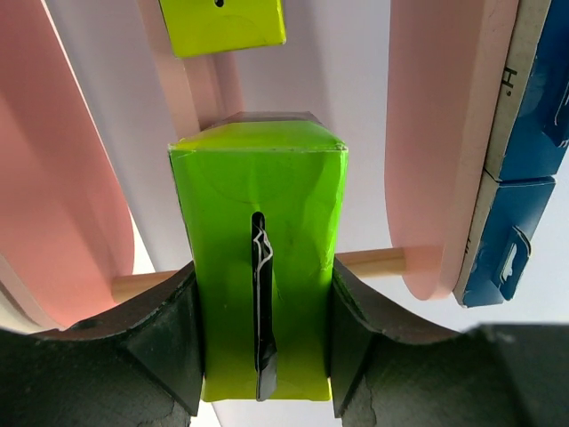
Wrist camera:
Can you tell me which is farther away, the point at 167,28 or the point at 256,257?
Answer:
Comparing the point at 256,257 and the point at 167,28, the more distant object is the point at 167,28.
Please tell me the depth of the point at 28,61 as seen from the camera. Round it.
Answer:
In camera coordinates, the point at 28,61 has a depth of 30 centimeters.
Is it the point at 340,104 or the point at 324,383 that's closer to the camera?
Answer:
Between the point at 340,104 and the point at 324,383, the one that comes first in depth is the point at 324,383.
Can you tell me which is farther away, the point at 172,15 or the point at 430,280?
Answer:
Given the point at 172,15 and the point at 430,280, the farther one from the lens is the point at 430,280.
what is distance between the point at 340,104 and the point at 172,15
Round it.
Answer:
From the point at 340,104 to the point at 172,15 it is 31 centimeters.
